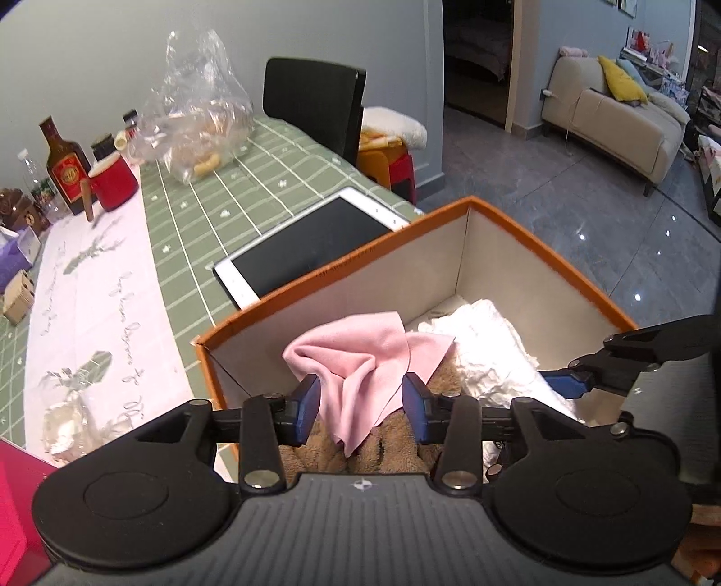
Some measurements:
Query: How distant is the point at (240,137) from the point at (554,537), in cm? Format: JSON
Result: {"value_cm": 63.3}
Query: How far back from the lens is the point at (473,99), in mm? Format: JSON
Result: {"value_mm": 2328}
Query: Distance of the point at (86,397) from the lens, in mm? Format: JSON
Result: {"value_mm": 277}
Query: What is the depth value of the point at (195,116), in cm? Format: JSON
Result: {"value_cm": 45.6}
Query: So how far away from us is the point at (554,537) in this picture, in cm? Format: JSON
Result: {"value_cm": 3.8}
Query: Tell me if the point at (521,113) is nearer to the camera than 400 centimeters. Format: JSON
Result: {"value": true}
